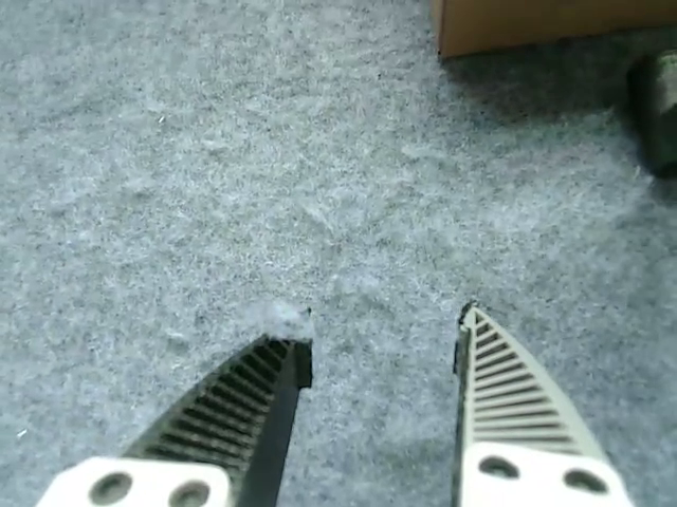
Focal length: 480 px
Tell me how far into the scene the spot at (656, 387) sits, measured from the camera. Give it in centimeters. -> 13.4
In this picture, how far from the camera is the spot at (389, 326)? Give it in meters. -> 0.150
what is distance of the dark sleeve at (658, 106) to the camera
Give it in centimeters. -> 14.0
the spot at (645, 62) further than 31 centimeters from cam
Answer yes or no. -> no
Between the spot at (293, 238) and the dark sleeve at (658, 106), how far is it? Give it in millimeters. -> 118
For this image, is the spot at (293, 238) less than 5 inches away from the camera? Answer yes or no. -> no
